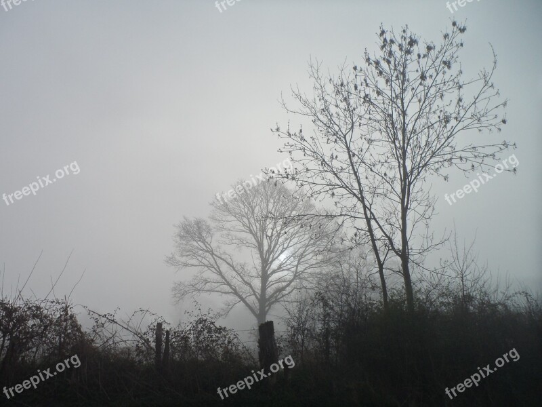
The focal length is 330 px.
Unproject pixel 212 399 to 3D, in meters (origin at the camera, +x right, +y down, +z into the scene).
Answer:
(-1.09, 3.63, 6.12)

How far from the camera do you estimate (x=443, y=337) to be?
701 cm

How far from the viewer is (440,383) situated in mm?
6309

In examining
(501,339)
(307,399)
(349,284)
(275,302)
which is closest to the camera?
(307,399)

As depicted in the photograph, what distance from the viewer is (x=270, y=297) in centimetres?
1948

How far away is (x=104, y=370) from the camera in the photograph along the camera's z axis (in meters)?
6.57

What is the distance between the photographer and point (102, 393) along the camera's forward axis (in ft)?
20.2

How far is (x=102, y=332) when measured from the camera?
7.23 meters

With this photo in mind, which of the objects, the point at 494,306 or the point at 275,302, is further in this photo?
the point at 275,302

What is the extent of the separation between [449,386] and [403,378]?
2.69ft

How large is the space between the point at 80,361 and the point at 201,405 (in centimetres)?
265

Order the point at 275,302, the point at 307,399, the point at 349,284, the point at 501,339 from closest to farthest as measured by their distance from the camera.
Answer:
the point at 307,399 < the point at 501,339 < the point at 349,284 < the point at 275,302

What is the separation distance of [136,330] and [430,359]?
20.9ft

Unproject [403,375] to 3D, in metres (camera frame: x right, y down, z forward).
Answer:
(2.68, 3.48, 6.68)

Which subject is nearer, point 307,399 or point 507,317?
point 307,399

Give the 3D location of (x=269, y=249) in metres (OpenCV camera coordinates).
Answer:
(-0.06, 2.80, 20.16)

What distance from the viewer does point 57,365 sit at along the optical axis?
6.42m

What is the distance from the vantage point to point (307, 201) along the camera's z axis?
762 inches

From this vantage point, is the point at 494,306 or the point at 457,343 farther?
the point at 494,306

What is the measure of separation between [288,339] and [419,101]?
25.9ft

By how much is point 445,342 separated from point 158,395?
5.85 meters

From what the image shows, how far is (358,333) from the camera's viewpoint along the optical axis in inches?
311

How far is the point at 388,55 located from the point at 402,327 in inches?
297
